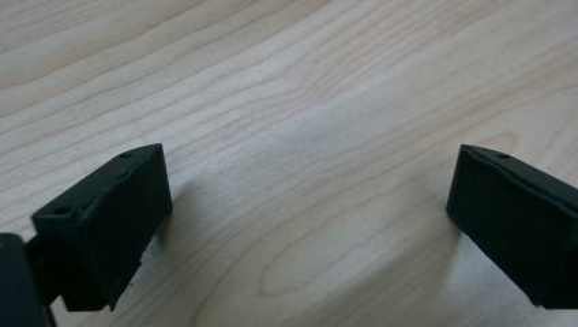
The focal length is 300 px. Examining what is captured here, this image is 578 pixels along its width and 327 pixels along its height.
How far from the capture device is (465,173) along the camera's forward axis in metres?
0.080

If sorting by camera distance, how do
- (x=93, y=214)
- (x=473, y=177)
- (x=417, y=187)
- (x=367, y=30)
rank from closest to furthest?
(x=93, y=214), (x=473, y=177), (x=417, y=187), (x=367, y=30)

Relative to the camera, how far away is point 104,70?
11.6cm

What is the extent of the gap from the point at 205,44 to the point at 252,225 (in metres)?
0.077

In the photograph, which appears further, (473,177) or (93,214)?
(473,177)

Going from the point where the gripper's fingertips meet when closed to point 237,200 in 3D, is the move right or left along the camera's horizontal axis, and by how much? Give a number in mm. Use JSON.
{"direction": "left", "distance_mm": 27}

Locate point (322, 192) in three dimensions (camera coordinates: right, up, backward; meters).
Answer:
(0.011, -0.010, -0.099)

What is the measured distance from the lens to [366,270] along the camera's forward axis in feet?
0.296

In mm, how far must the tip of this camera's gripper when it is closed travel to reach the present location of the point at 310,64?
42

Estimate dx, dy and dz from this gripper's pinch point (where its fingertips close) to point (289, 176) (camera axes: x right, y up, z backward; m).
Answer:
(-0.010, -0.002, 0.011)

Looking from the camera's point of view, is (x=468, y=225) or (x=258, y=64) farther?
(x=258, y=64)

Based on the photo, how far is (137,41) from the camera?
12.1 cm

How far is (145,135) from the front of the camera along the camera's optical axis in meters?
0.106

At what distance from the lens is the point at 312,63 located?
0.391ft

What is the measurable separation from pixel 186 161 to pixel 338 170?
5.3cm

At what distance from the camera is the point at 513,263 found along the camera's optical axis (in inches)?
2.65

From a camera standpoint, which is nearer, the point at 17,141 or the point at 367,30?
the point at 17,141

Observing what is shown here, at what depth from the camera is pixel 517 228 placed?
0.214 feet

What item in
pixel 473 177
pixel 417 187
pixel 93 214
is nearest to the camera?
pixel 93 214

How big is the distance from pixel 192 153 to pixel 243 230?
0.033 meters

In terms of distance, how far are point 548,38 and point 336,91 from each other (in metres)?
0.098

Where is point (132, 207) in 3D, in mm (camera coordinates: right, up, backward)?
(-36, -10, -68)

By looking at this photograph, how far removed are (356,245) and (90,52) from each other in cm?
12.7

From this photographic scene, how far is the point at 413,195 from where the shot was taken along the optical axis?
99 millimetres

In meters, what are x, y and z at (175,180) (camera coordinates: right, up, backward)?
(-0.039, -0.006, -0.100)

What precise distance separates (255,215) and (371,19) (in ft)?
0.322

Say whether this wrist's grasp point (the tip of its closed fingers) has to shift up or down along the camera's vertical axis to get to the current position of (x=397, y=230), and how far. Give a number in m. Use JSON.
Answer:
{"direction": "down", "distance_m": 0.020}
